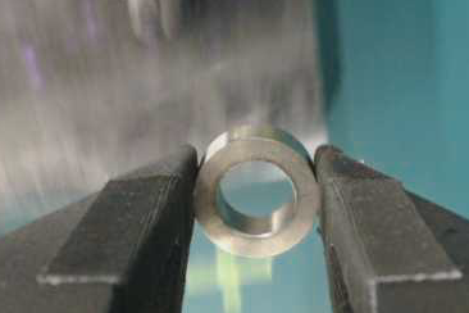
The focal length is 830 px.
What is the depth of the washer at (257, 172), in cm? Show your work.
Actual size: about 2.5 cm
Endpoints: (257, 126), (257, 257)
Size in the image = 257 - 126 = 131 px
Distance from the camera = focal length * actual size / size in the image = 830 * 2.5 / 131 = 15.8 cm
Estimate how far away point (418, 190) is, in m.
0.253
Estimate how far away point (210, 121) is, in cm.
21.8
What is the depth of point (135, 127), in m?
0.217
